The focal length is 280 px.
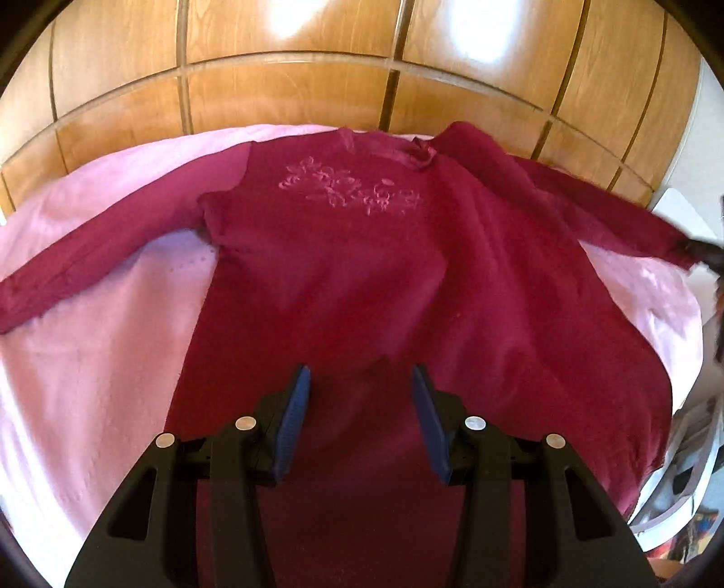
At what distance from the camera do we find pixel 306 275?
0.182m

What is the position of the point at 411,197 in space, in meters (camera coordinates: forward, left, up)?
(0.247, -0.046, 0.097)

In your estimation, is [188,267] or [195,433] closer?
[195,433]

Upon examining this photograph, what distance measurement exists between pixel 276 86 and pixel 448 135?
0.339 m

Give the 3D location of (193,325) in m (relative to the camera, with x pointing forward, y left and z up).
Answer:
(0.167, 0.116, -0.017)

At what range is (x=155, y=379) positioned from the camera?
5.52 inches

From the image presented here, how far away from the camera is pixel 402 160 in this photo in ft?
0.932

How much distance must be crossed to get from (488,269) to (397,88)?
17.54 inches

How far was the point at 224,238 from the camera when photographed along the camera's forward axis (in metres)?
0.189

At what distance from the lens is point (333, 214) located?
0.718 feet

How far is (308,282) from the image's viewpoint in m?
0.180

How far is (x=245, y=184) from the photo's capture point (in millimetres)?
235

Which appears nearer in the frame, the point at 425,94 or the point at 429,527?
the point at 429,527

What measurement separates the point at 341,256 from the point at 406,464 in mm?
137

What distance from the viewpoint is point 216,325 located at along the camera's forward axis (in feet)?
0.512

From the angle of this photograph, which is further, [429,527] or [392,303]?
[392,303]

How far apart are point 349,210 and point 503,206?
163mm
